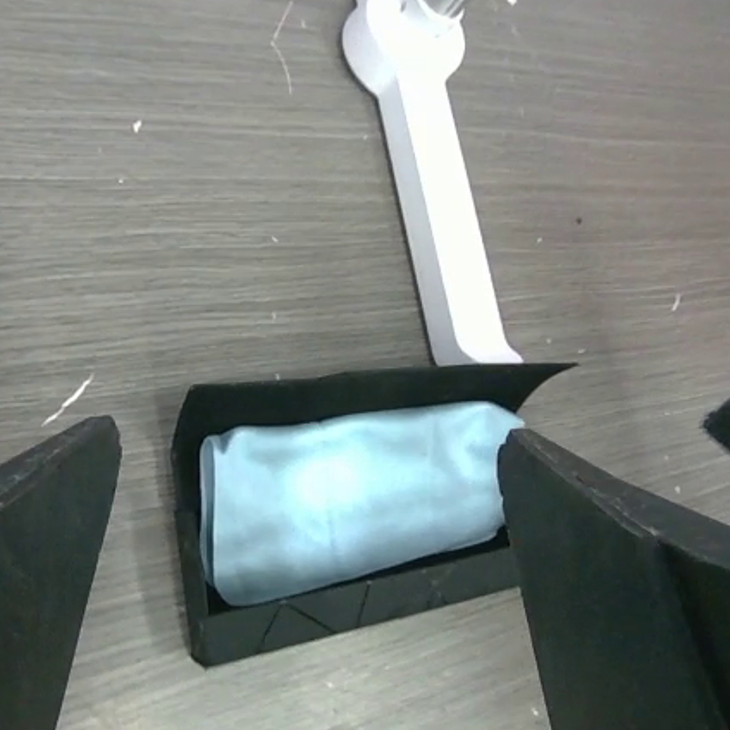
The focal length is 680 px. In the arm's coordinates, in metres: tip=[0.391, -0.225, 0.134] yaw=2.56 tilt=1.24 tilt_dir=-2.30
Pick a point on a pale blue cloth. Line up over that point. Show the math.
Pale blue cloth: at (329, 501)
Spot straight below the gripper: (194, 497)
Error right in the image ≈ 0.055 m
Error up in the image ≈ 0.003 m
Image right, in the arm's axes = (cos(yaw), sin(yaw)) = (cos(2.56), sin(2.56)) = (-0.836, 0.549)
Image up, in the arm's axes = (-sin(yaw), cos(yaw)) = (-0.549, -0.836)
Move = error right * image right + error up * image up = 0.055 * (-0.836, 0.549) + 0.003 * (-0.549, -0.836) = (-0.048, 0.028) m
New position = tip + move = (0.391, -0.225) + (-0.048, 0.028) = (0.343, -0.197) m
Distance to move = sqrt((-0.048)^2 + 0.028^2) = 0.056 m
Lined up before the move (within 0.02 m)? 0.056 >= 0.02, so no
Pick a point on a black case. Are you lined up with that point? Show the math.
Black case: at (226, 634)
Spot straight below the gripper: (194, 497)
Error right in the image ≈ 0.012 m
Error up in the image ≈ -0.045 m
Image right, in the arm's axes = (cos(yaw), sin(yaw)) = (cos(2.56), sin(2.56)) = (-0.836, 0.549)
Image up, in the arm's axes = (-sin(yaw), cos(yaw)) = (-0.549, -0.836)
Move = error right * image right + error up * image up = 0.012 * (-0.836, 0.549) + (-0.045) * (-0.549, -0.836) = (0.015, 0.044) m
New position = tip + move = (0.391, -0.225) + (0.015, 0.044) = (0.406, -0.181) m
Distance to move = sqrt(0.015^2 + 0.044^2) = 0.046 m
Lined up (within 0.02 m)? 0.046 >= 0.02, so no
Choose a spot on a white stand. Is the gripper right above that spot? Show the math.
White stand: at (403, 49)
Spot straight below the gripper: (194, 497)
Error right in the image ≈ 0.082 m
Error up in the image ≈ 0.214 m
Image right, in the arm's axes = (cos(yaw), sin(yaw)) = (cos(2.56), sin(2.56)) = (-0.836, 0.549)
Image up, in the arm's axes = (-sin(yaw), cos(yaw)) = (-0.549, -0.836)
Move = error right * image right + error up * image up = 0.082 * (-0.836, 0.549) + 0.214 * (-0.549, -0.836) = (-0.186, -0.134) m
New position = tip + move = (0.391, -0.225) + (-0.186, -0.134) = (0.205, -0.359) m
Distance to move = sqrt((-0.186)^2 + (-0.134)^2) = 0.229 m
Lined up (within 0.02 m)? 0.229 >= 0.02, so no
